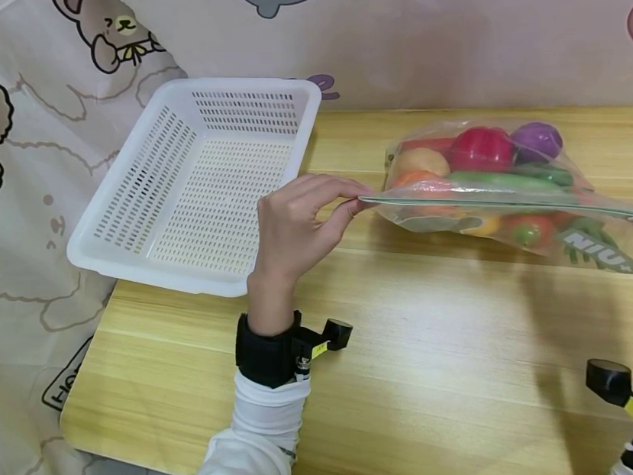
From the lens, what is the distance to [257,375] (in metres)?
0.318

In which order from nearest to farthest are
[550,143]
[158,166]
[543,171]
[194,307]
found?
[543,171] < [550,143] < [194,307] < [158,166]

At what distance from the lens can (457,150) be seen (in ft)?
1.438

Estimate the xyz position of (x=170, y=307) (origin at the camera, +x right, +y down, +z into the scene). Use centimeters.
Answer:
(-20.7, 10.9, 49.0)

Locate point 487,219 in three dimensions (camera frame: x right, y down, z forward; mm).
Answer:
(194, -23, 404)

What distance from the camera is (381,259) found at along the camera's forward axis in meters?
0.470

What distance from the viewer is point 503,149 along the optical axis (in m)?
0.431

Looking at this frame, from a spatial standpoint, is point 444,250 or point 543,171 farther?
point 444,250

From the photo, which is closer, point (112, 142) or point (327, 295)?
point (327, 295)

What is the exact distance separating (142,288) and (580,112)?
69.1 centimetres

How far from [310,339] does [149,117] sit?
1.430ft

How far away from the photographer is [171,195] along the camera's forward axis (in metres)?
0.556

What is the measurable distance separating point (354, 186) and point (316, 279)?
223 mm

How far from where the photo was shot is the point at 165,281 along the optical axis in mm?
392

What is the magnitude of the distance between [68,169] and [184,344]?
29.2 centimetres

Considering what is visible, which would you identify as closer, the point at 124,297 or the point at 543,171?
the point at 543,171

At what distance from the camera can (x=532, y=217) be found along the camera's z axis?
36.0 cm

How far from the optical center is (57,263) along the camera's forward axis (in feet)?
1.370

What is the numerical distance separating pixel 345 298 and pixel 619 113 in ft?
1.568

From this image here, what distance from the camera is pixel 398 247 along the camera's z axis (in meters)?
0.475

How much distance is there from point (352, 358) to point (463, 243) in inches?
8.52

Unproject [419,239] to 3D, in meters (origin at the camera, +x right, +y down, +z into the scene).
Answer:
(0.137, 0.003, 0.472)

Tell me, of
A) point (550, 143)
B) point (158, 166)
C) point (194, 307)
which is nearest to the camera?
point (550, 143)
